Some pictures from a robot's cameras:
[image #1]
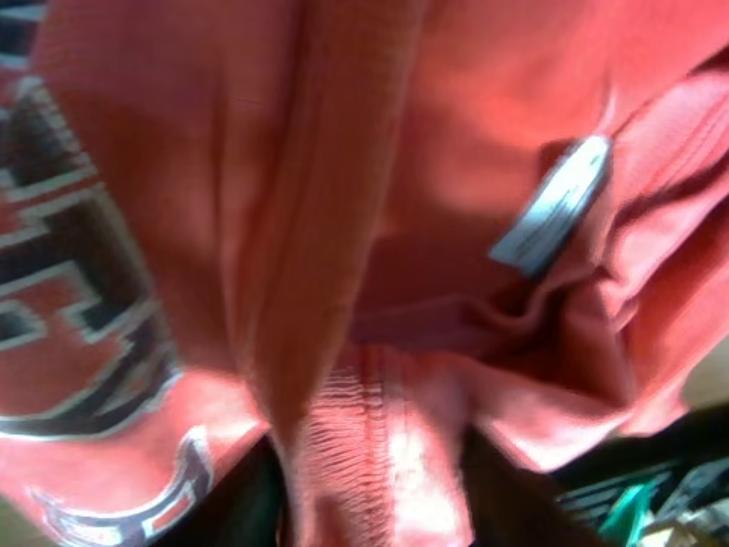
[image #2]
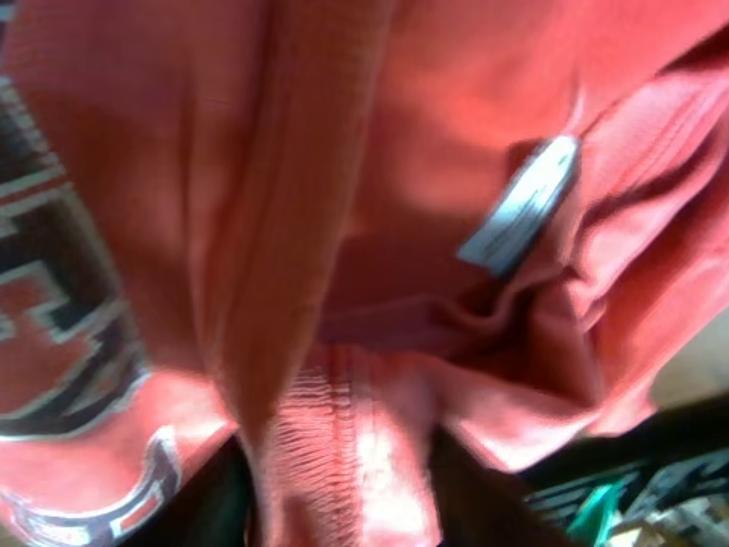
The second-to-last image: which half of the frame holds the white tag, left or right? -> right
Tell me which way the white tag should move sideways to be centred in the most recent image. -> left
